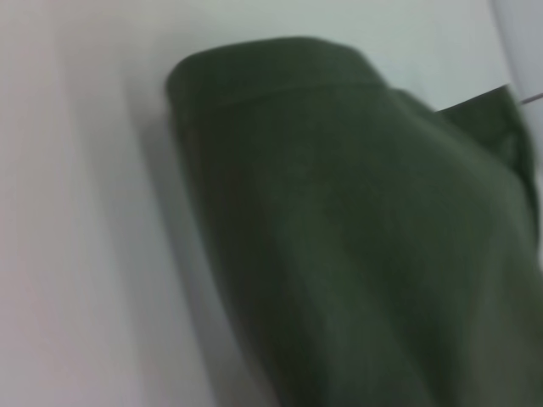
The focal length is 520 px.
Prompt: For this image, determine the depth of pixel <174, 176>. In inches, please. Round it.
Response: 7

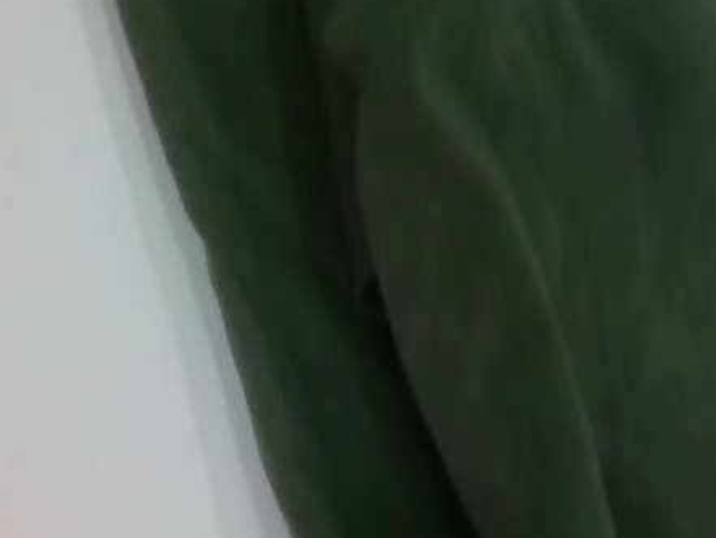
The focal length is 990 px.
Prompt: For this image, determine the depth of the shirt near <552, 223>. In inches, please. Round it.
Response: 8

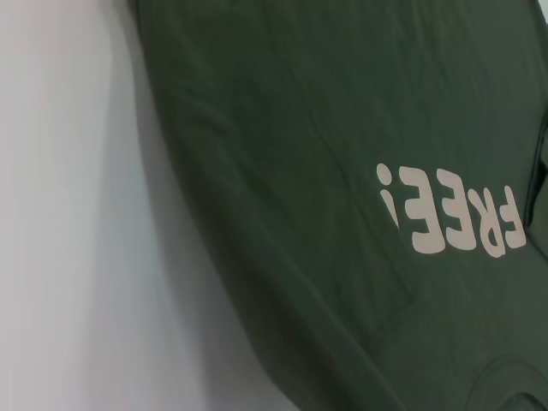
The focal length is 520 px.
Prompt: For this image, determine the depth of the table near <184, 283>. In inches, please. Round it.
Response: 8

